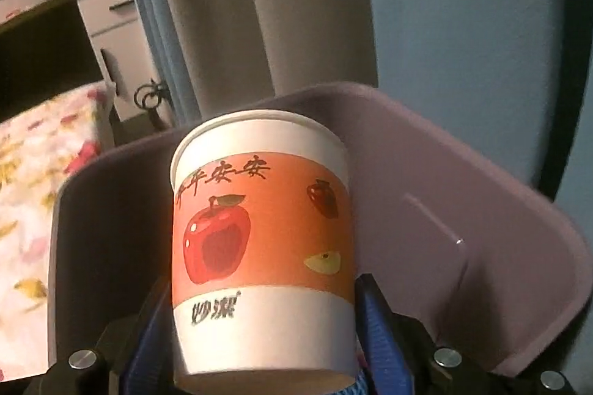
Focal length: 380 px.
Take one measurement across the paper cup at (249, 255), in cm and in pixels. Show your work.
Real size ≈ 5.3 cm
Endpoints: (172, 258), (352, 252)
Size in pixels = √((352 − 172)² + (258 − 252)²) = 180 px
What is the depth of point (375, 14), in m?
0.227
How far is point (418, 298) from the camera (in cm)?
27.9
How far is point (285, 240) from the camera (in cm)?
10.0
